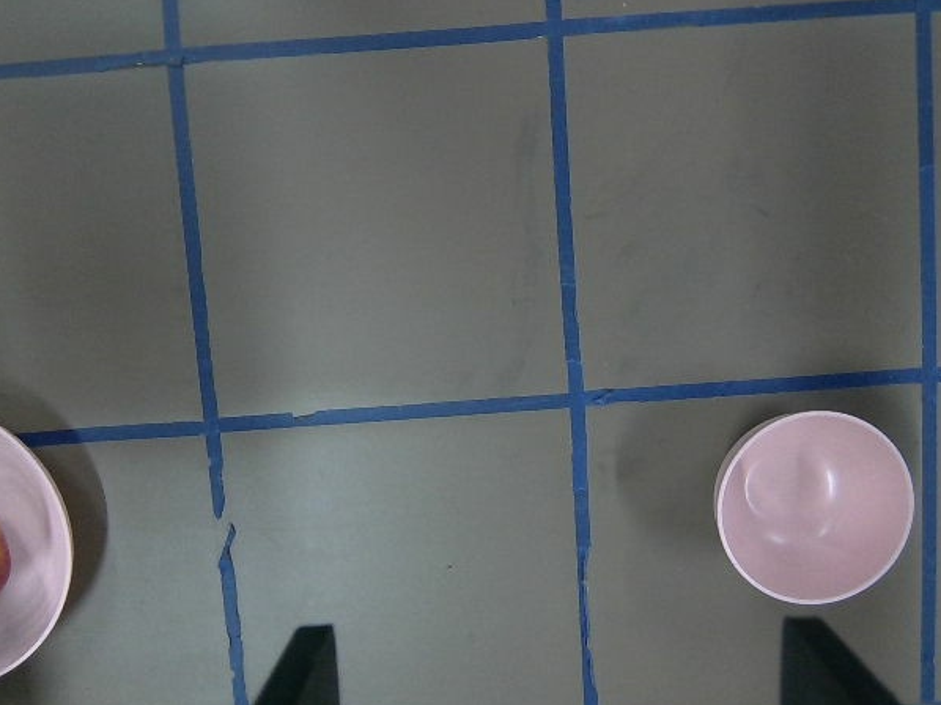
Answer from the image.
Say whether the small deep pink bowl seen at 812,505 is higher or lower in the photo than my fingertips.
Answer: higher
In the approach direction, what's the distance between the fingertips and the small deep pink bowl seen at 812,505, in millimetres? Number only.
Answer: 326
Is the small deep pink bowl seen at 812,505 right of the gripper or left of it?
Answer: right
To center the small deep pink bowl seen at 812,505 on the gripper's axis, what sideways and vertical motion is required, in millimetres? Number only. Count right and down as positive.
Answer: [194, 64]
